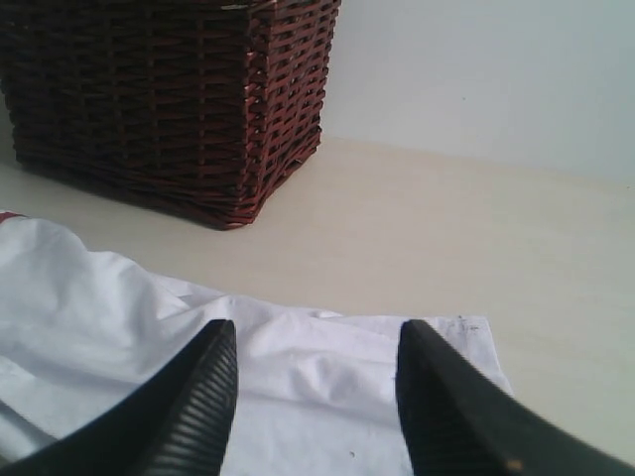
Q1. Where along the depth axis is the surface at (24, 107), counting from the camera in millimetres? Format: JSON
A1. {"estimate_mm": 468}

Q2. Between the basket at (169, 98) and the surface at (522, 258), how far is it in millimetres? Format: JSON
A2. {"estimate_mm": 357}

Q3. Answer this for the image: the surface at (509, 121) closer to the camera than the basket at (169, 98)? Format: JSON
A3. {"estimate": false}

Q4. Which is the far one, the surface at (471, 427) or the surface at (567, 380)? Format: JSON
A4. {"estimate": "surface at (567, 380)"}

